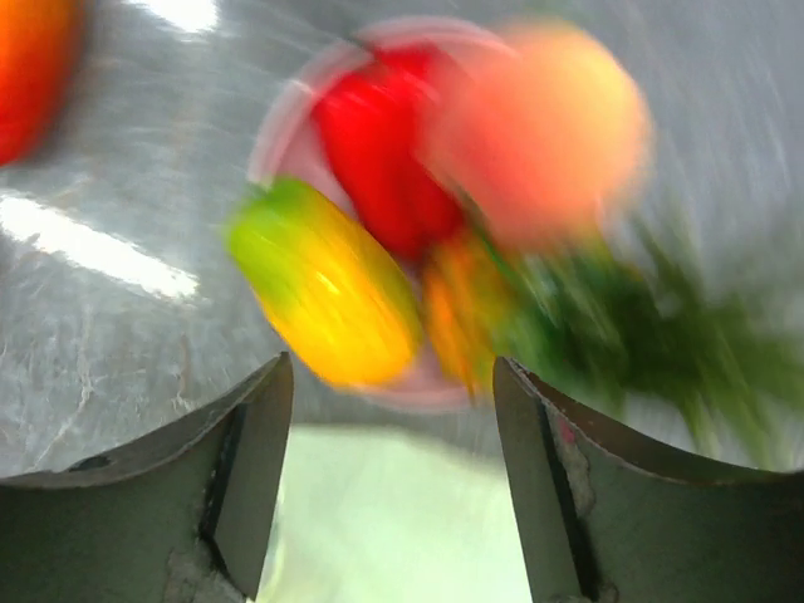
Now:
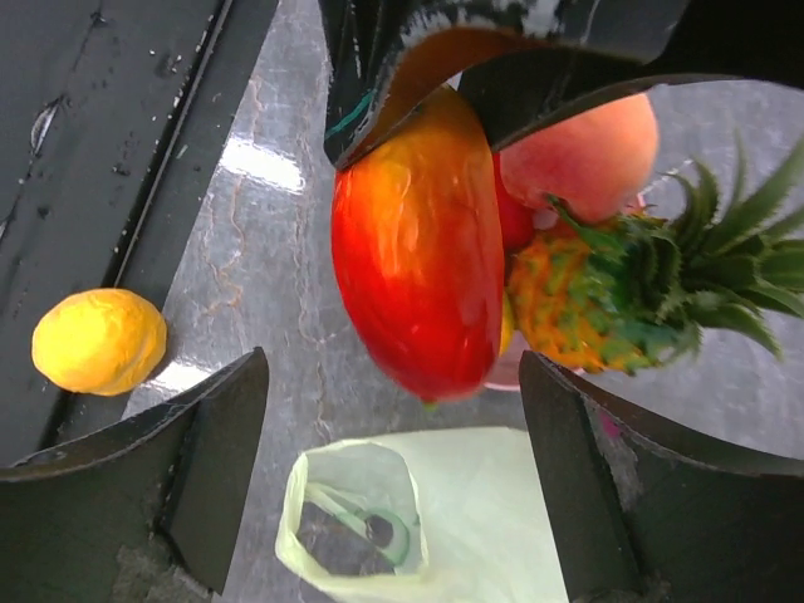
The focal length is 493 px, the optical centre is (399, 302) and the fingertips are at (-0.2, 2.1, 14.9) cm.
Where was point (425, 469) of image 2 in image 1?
[298, 468]
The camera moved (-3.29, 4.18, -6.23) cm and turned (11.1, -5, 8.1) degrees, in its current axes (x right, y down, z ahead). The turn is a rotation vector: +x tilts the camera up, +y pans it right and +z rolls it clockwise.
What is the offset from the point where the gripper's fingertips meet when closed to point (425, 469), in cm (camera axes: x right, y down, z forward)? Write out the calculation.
Match in image 1: (298, 468)
Lens distortion: small
With the camera's turn undone = (298, 468) rotated by (-11.1, 5, -8.1) degrees = (368, 591)
Shift in y = 591 - 469 = 122 px
Pixels from centre = 591 - 302 = 289 px
Depth = (focal length * move down - pixels from centre * move ahead) / shift = (493 * 4.18 - 289 * (-6.23)) / 122 = (2060.74 - (-1800.47)) / 122 = 3861.21 / 122 = 31.6 cm
Right of the camera = (x - centre x) * depth / focal length = (425 - 399) * 31.6 / 493 = 1.7 cm
Down from the camera = (y - centre y) * depth / focal length = (469 - 302) * 31.6 / 493 = 10.7 cm
Offset = (right, down, depth) - fingertips = (1.7, 10.7, 31.6) - (-0.2, 2.1, 14.9) = (1.9, 8.6, 16.7) cm
Is that point where the fingertips would close? no
